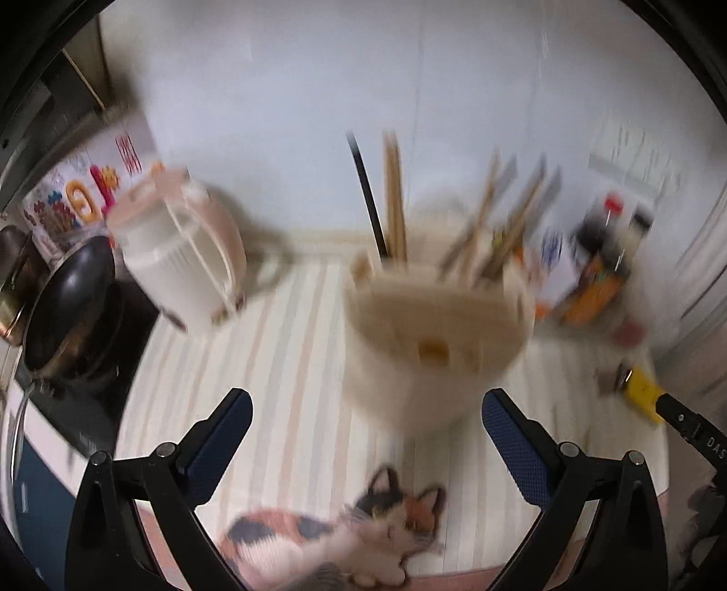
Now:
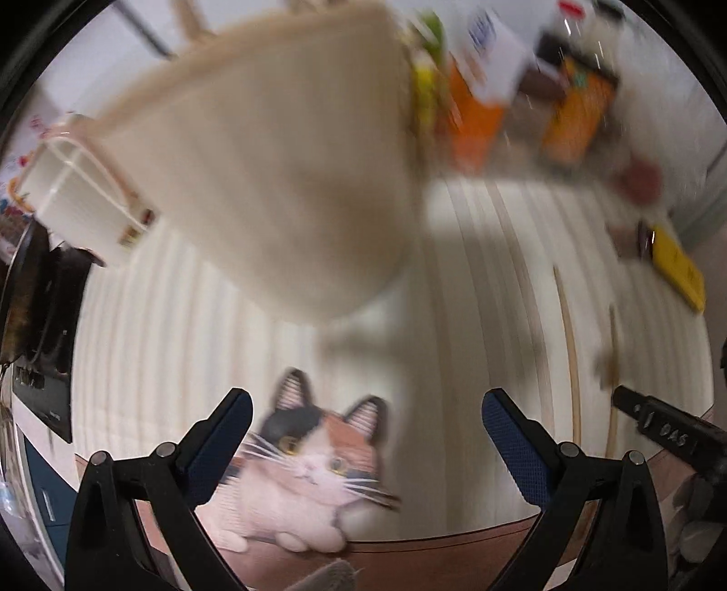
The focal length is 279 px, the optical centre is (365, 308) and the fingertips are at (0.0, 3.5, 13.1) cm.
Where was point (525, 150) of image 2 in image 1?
[550, 322]
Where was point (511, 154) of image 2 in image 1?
[541, 328]
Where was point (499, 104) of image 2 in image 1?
[547, 307]
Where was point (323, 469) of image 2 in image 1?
[398, 529]
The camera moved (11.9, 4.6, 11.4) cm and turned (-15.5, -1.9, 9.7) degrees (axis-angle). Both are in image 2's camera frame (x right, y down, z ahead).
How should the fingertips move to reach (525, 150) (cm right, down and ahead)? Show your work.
Match in image 1: (550, 322)
Lens distortion: too large to triangulate
Depth ≈ 20.5 cm
Right of the camera ≈ 15.4 cm
Down from the camera ≈ -15.3 cm
From the fingertips = (right, down, depth) - fingertips = (15.4, -15.3, 20.5) - (0.0, 3.5, 13.1) = (15.4, -18.8, 7.4) cm
Would closing now pinch that exact spot? no
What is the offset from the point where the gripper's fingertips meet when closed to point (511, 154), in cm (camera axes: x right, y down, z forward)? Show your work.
Match in image 1: (541, 328)
Lens distortion: too large to triangulate
Depth ≈ 21.2 cm
Right of the camera ≈ 14.1 cm
Down from the camera ≈ -14.9 cm
From the fingertips = (right, down, depth) - fingertips = (14.1, -14.9, 21.2) - (0.0, 3.5, 13.1) = (14.1, -18.4, 8.1) cm
Would closing now pinch that exact spot? no
